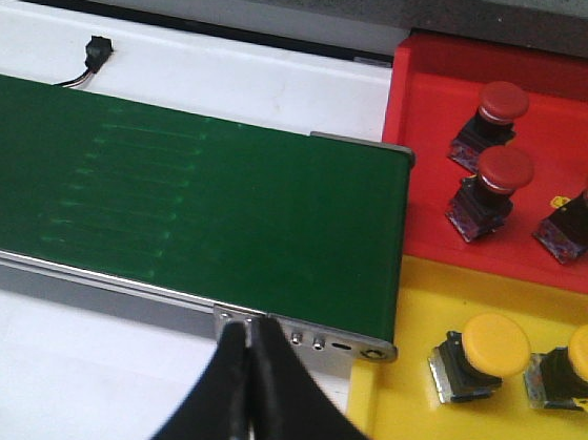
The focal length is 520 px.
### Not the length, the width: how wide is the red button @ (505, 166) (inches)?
Around 1.4 in

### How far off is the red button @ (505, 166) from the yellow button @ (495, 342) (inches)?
Around 5.2 in

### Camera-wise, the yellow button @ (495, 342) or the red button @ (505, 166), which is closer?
The yellow button

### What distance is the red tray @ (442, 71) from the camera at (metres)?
Around 0.515 m

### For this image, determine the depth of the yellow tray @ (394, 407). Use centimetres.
Around 35.0 cm

